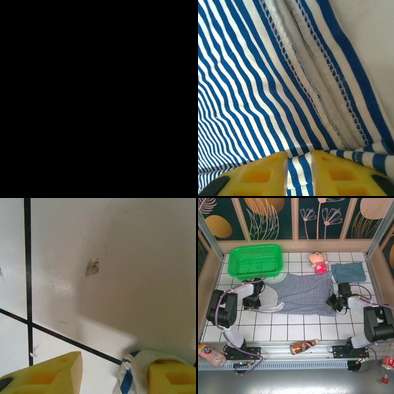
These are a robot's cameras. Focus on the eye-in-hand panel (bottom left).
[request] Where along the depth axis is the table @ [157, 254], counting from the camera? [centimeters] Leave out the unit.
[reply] 6.7
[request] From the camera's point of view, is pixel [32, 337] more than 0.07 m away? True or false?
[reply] True.
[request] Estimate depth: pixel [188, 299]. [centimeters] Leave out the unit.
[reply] 6.9
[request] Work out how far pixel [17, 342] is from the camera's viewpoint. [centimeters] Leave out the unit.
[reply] 13.0
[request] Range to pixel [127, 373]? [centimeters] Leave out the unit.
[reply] 9.4
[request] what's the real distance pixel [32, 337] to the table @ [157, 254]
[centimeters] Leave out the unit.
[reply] 9.8
